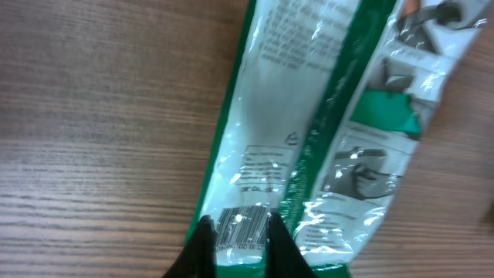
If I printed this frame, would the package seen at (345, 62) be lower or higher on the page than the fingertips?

Higher

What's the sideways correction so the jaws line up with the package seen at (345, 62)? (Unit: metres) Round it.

right: 0.05

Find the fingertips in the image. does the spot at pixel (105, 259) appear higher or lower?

Lower

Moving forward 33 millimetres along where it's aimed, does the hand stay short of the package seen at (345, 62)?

Yes

